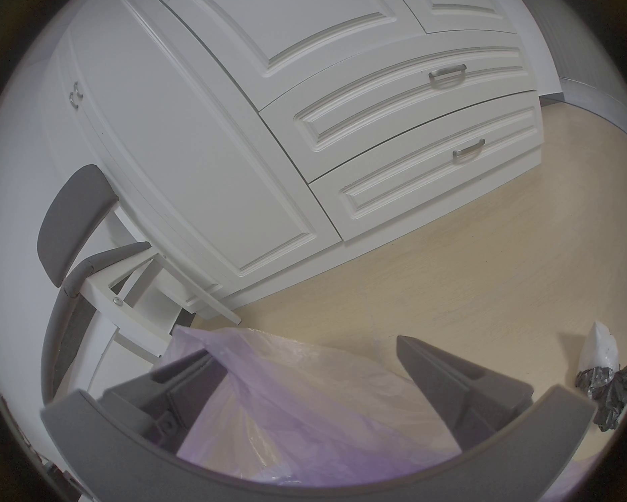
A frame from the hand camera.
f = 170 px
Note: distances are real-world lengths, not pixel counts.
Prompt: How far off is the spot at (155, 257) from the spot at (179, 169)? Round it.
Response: 27 centimetres

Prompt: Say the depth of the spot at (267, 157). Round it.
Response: 33 centimetres

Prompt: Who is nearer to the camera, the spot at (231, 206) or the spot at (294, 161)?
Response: the spot at (294, 161)

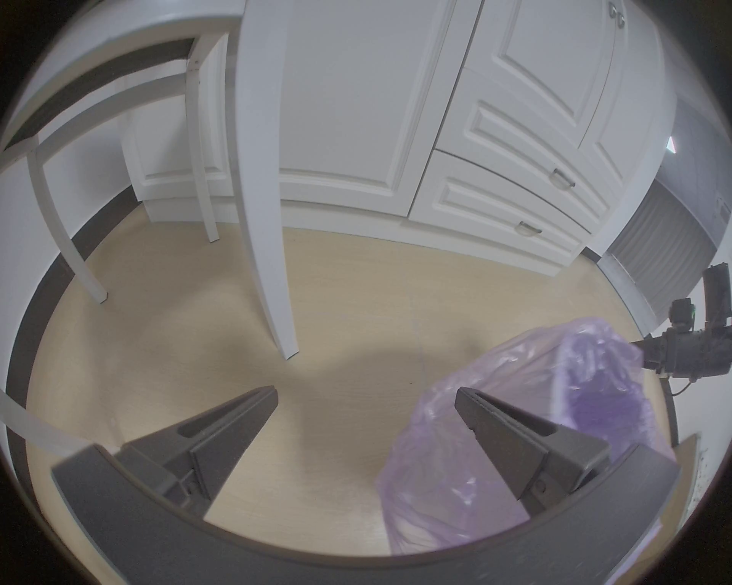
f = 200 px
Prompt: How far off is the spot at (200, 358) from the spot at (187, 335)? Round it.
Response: 5 centimetres

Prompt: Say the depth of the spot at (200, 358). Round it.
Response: 25 centimetres

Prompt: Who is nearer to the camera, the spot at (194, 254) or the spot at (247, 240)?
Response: the spot at (247, 240)

